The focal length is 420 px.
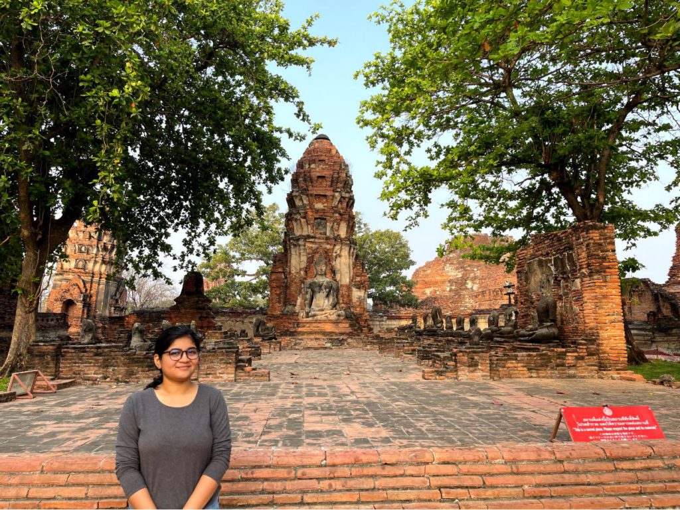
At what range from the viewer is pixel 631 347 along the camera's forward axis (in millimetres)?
11969

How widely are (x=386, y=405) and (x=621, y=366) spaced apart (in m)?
6.10

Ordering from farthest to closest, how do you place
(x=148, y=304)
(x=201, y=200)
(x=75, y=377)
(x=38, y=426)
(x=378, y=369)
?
1. (x=148, y=304)
2. (x=201, y=200)
3. (x=378, y=369)
4. (x=75, y=377)
5. (x=38, y=426)

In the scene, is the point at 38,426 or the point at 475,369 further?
the point at 475,369

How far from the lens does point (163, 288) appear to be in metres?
52.7

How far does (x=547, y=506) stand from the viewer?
3.44 m

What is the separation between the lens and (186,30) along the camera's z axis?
1023 centimetres

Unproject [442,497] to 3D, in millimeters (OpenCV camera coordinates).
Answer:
(857, 2030, 3496)

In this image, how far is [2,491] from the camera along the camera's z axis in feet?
11.3

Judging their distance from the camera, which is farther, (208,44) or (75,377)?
(208,44)

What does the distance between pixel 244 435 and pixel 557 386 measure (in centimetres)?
594

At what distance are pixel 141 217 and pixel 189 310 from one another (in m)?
5.36

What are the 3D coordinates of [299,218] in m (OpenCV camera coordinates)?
(-2.31, -2.10, 24.06)

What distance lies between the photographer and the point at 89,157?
9422 mm

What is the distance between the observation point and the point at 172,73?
9703 mm

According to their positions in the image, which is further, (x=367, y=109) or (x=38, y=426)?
(x=367, y=109)

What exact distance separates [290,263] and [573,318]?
16.1 m

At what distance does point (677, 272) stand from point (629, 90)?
24.7m

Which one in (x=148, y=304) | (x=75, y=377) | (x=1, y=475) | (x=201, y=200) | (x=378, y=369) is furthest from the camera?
(x=148, y=304)

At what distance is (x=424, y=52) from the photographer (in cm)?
1152

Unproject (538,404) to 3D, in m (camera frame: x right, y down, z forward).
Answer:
(2.82, 2.12, 5.94)

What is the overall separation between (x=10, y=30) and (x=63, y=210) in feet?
12.5

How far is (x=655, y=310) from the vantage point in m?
25.6
